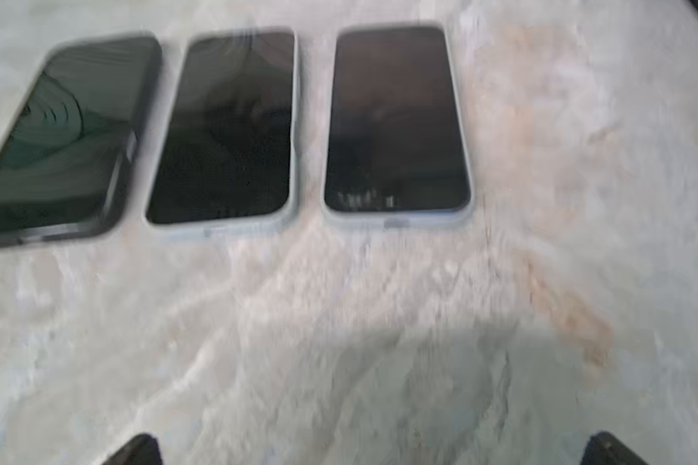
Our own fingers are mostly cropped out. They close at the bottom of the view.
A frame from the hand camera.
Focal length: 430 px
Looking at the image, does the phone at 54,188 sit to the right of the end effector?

no

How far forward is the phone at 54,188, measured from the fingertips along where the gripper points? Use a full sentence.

The forward offset of the phone at 54,188 from the gripper's fingertips along the tool axis is 5.5 inches.

